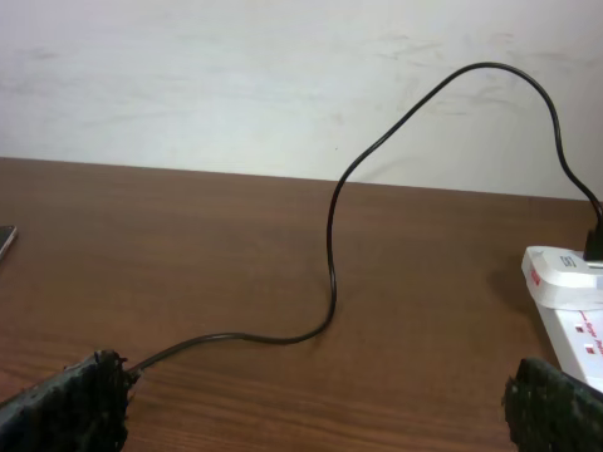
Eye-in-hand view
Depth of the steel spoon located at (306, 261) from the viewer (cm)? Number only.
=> No steel spoon in this image.
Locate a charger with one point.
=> (332, 263)
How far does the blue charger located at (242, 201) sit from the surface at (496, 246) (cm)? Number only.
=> No blue charger in this image.
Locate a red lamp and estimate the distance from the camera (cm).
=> Can't see any red lamp.
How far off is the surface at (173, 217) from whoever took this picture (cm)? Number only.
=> 53.4
